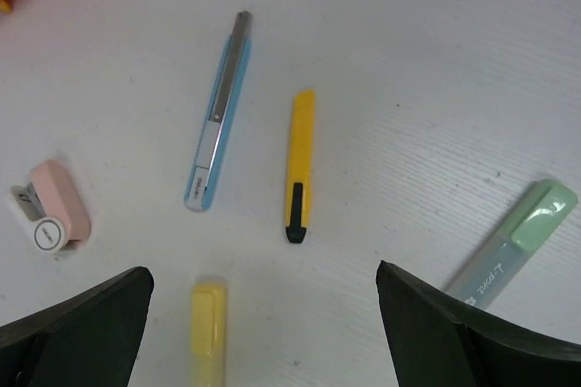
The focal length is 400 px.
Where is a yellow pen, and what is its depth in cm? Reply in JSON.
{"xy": [299, 165], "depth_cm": 26.0}
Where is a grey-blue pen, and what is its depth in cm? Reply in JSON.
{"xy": [217, 120], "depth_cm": 27.1}
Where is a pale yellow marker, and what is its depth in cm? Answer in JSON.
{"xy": [207, 365], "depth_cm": 26.5}
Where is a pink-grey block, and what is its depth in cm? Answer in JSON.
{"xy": [50, 208], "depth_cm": 27.5}
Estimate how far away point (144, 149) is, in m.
0.289
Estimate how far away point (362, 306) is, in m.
0.257
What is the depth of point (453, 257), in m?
0.248
